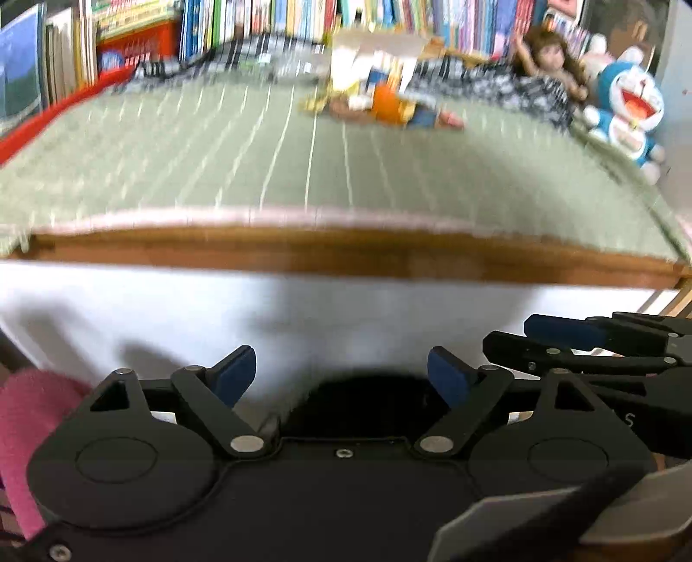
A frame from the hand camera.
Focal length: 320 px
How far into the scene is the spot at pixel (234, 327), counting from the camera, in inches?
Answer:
14.0 inches.
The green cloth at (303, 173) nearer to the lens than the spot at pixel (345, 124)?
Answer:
Yep.
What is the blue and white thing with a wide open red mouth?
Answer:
It is a Doraemon plush toy.
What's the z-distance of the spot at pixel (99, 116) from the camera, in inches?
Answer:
12.7 inches.
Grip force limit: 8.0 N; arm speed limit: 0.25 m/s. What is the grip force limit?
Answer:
The grip force limit is 8.0 N.
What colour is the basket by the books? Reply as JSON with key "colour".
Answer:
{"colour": "red"}
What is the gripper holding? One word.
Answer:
Nothing
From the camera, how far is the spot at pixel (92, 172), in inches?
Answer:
9.1 inches.
